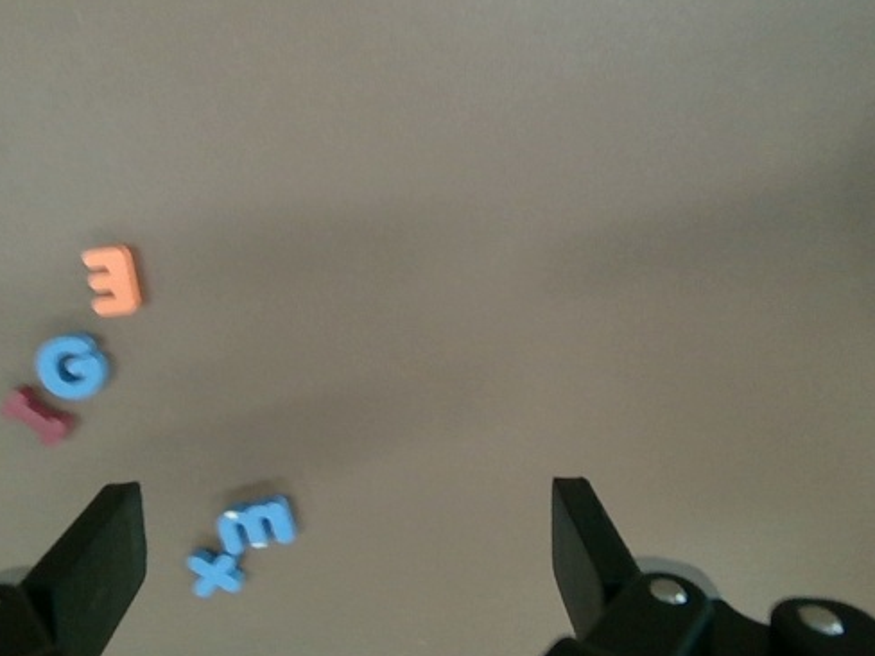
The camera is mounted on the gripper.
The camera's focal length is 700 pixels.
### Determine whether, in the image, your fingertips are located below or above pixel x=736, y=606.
Above

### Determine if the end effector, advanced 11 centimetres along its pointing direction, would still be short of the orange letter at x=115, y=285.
Yep

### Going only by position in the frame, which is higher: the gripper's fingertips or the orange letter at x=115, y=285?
The orange letter at x=115, y=285

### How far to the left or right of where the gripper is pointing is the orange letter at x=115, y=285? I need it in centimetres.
left by 11.9

